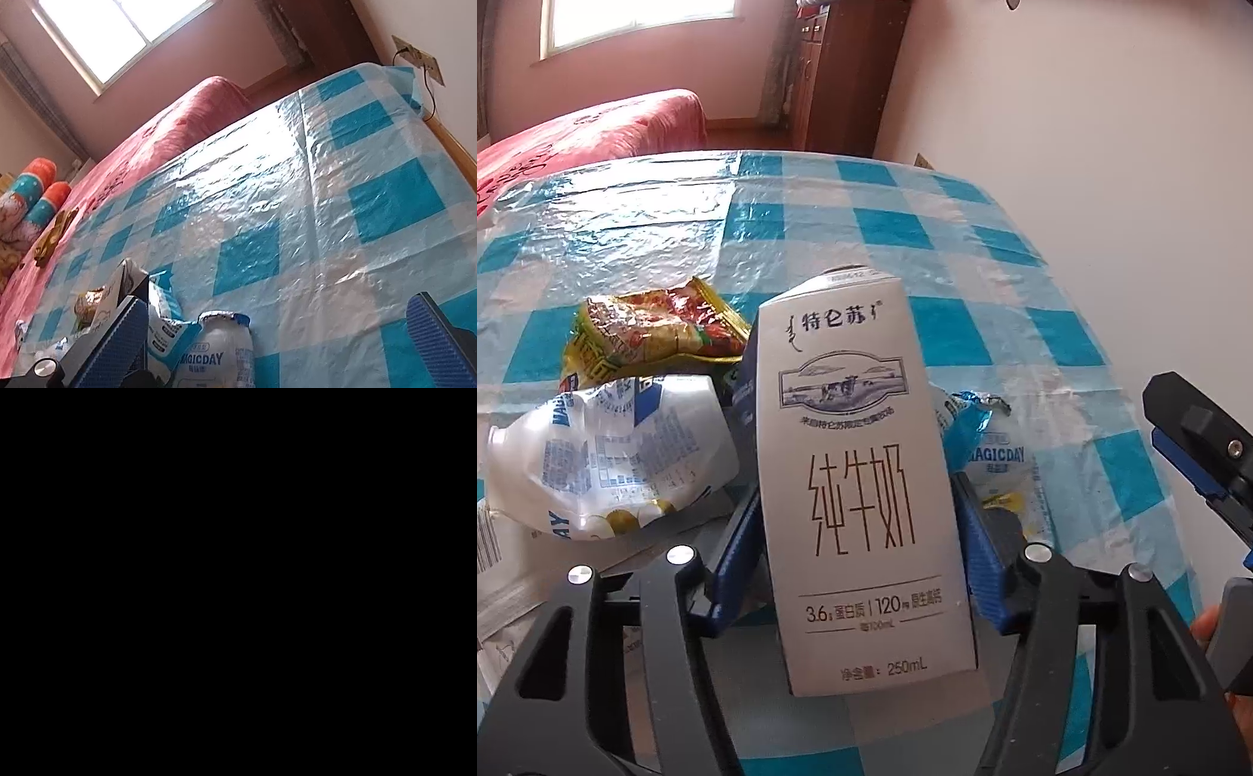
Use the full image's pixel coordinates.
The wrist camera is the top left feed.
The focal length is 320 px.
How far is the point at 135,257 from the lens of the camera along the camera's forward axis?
34.9cm

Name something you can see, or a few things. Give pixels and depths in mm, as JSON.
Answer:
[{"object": "tablecloth", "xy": [330, 203], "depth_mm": 224}]

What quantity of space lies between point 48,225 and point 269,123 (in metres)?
2.103

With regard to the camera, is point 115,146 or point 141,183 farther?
point 115,146

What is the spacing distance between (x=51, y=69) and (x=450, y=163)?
3.476 metres

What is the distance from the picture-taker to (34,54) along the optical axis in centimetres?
257.4

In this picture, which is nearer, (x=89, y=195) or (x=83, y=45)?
(x=89, y=195)

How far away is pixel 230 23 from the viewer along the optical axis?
7.830 feet

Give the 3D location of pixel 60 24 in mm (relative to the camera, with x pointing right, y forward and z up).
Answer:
(-1813, 2508, 1664)

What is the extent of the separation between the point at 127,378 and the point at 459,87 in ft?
2.738

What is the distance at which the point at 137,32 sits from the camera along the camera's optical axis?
8.395 feet

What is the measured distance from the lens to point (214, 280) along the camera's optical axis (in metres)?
0.239

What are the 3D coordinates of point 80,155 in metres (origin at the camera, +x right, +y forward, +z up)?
(-1.654, 3.053, 0.404)

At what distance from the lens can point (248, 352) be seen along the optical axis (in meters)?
0.158

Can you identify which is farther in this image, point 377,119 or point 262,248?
point 377,119

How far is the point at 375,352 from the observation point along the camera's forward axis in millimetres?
128

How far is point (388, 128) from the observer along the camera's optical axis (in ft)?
0.799

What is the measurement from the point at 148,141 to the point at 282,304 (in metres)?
1.245
